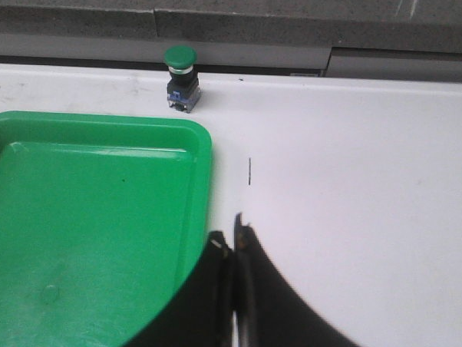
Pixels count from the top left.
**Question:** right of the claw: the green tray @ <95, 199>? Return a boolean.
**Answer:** false

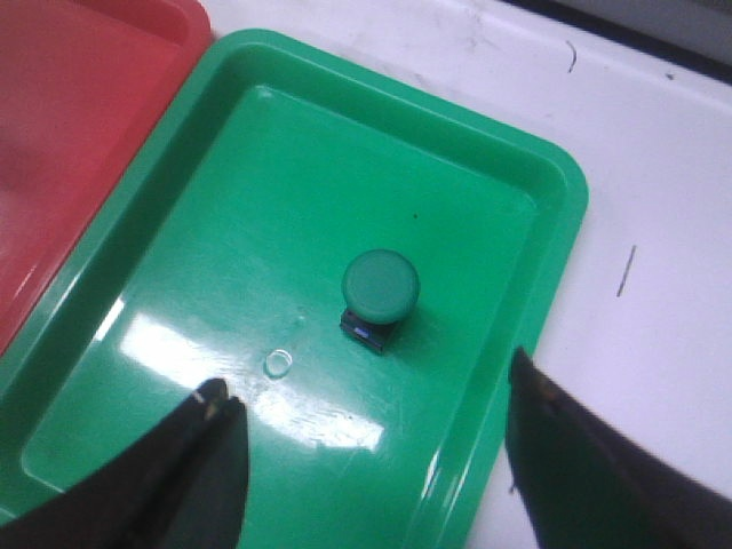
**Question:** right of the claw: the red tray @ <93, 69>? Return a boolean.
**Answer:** false

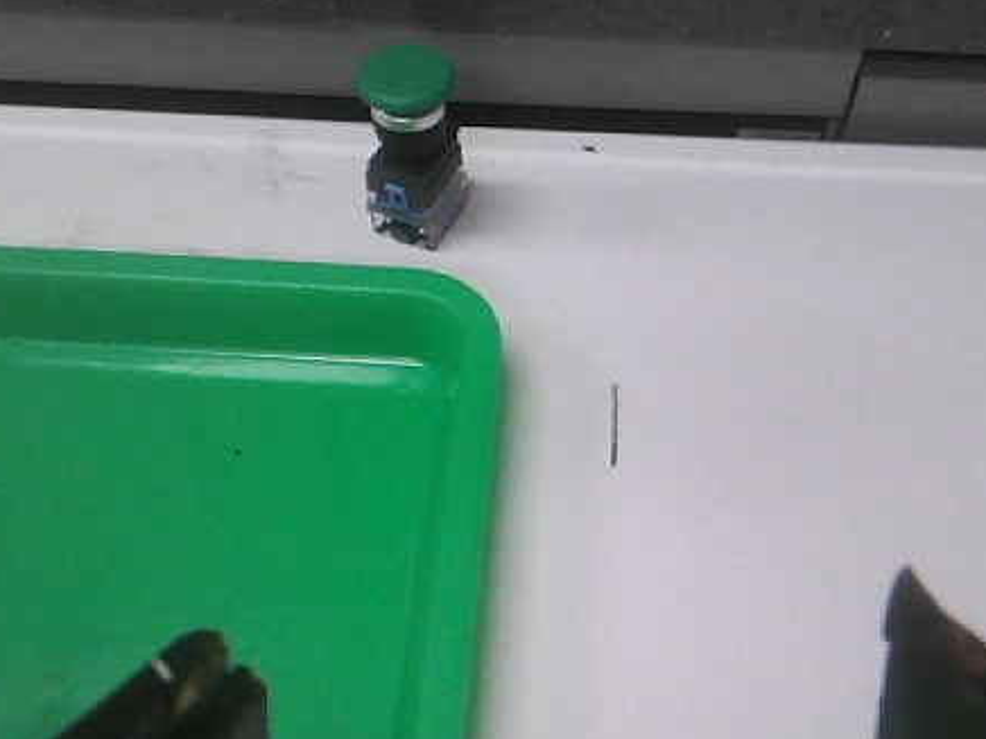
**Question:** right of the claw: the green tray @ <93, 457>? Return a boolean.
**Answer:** false

